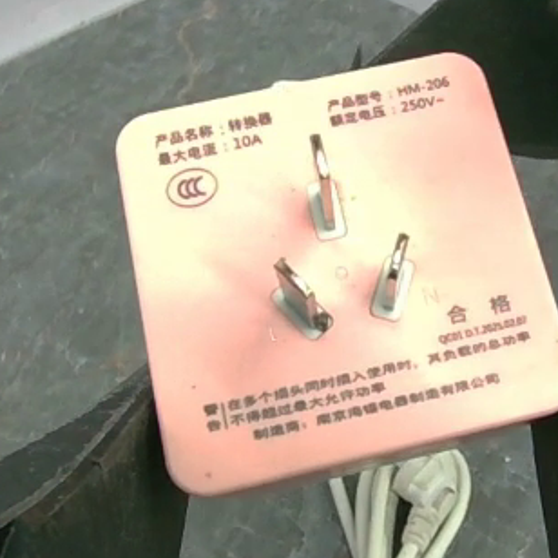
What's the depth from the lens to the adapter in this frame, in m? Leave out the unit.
0.112
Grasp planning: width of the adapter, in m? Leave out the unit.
0.059
